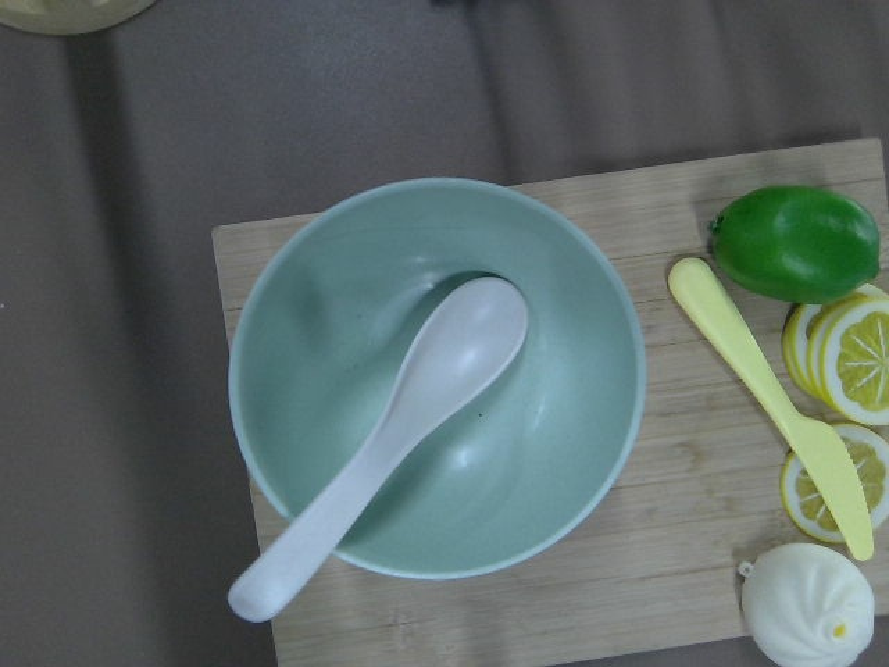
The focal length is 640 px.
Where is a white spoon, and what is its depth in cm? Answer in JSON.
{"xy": [470, 336], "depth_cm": 24.6}
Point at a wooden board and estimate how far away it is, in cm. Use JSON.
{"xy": [641, 580], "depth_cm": 32.1}
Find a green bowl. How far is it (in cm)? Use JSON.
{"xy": [529, 457], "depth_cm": 25.3}
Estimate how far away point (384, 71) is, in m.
0.32
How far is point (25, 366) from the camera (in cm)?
32.3
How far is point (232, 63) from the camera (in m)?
0.32
